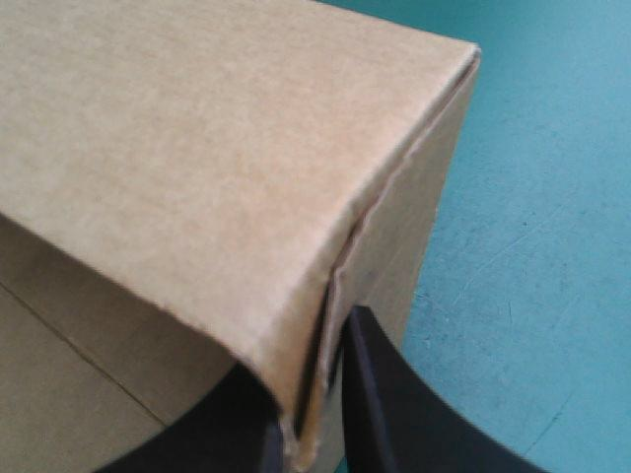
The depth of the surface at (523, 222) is 28cm.
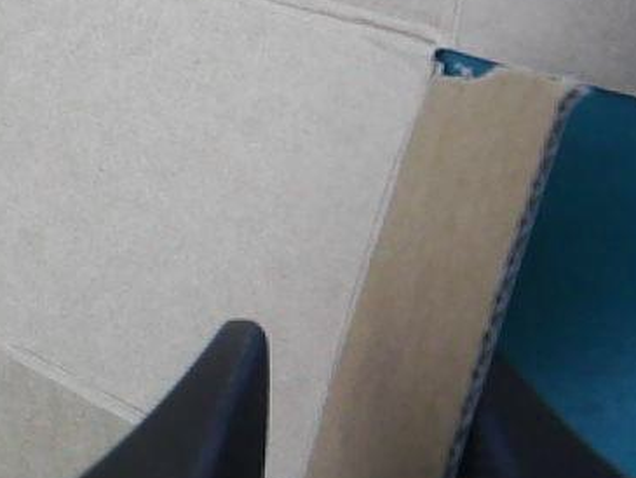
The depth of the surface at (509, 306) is 17cm.
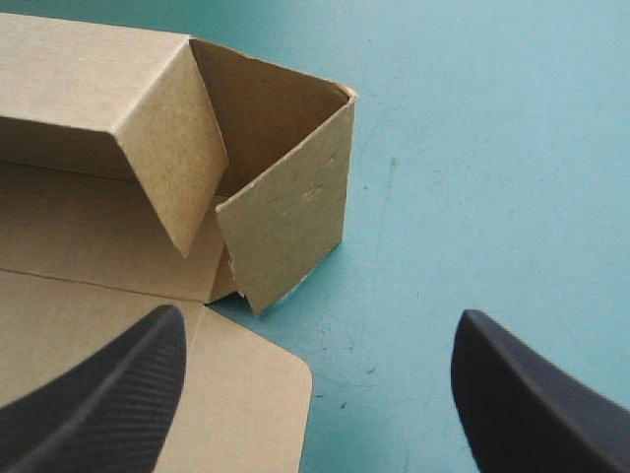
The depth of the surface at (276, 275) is 36cm.
